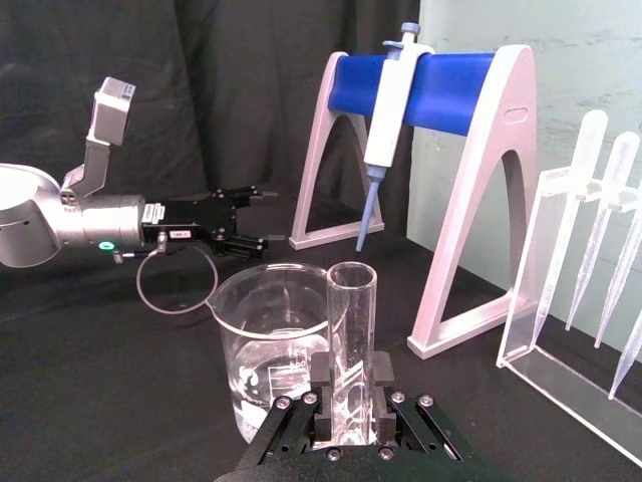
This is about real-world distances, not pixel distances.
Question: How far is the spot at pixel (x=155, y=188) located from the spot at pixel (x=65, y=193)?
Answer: The segment joining the spot at pixel (x=155, y=188) and the spot at pixel (x=65, y=193) has a length of 454 mm.

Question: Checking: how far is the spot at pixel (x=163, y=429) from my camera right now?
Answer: Seen from the camera, the spot at pixel (x=163, y=429) lies at a depth of 316 mm.

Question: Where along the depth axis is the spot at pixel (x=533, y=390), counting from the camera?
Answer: The range from the camera to the spot at pixel (x=533, y=390) is 345 mm.

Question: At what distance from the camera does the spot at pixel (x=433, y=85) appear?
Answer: Along the camera's viewing axis, the spot at pixel (x=433, y=85) is 374 mm out.

